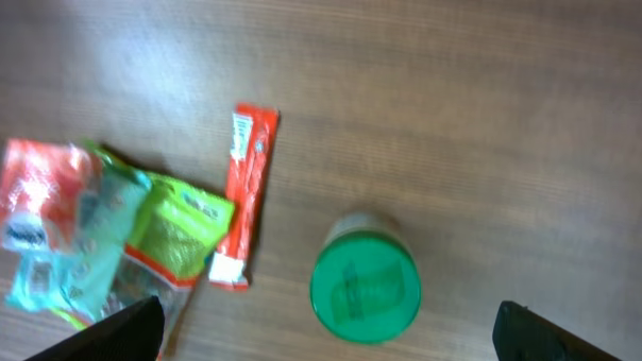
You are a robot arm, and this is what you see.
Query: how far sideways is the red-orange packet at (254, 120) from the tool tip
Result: 60 mm to the left
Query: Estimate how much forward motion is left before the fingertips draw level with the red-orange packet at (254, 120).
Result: approximately 200 mm
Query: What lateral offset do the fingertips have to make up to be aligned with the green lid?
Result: 21 mm to the right
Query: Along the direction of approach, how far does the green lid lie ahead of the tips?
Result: approximately 86 mm
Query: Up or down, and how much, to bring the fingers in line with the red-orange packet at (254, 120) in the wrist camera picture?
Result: 8 mm up
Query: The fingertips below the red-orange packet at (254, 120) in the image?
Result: yes
